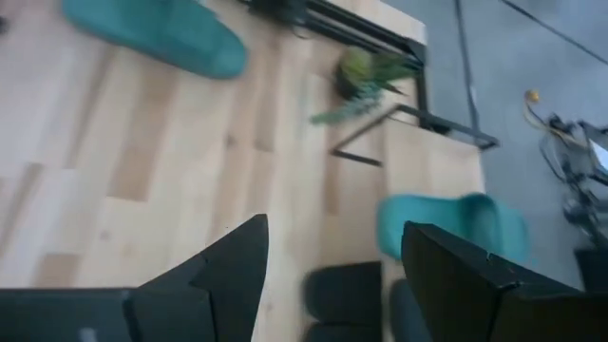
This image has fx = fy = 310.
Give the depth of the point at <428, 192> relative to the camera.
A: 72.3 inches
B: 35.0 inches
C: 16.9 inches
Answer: C
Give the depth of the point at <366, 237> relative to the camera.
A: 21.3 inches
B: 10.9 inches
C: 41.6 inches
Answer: A
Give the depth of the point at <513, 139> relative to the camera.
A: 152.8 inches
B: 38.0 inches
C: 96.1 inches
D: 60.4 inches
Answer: C
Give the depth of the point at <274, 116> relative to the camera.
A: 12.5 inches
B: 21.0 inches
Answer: B
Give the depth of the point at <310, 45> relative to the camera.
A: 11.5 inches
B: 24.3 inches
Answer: B
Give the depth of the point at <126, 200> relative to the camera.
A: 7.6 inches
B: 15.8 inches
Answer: B
